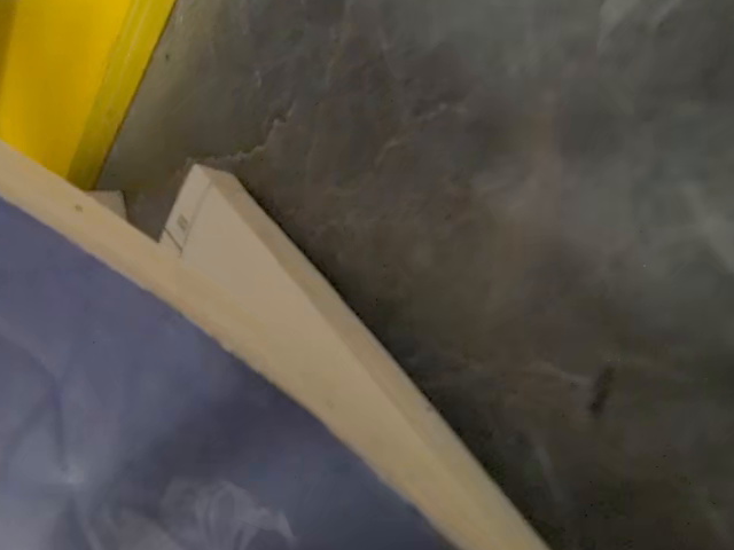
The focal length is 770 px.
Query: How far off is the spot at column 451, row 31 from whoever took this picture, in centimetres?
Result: Approx. 10.8 centimetres.
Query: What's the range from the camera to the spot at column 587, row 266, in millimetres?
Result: Approx. 92 millimetres.
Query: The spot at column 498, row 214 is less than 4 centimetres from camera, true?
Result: No.
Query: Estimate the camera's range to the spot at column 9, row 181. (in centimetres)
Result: Approx. 8.7 centimetres.
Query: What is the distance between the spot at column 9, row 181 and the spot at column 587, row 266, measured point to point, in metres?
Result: Approx. 0.067 metres.
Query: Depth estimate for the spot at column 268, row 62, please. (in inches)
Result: Approx. 6.0 inches.
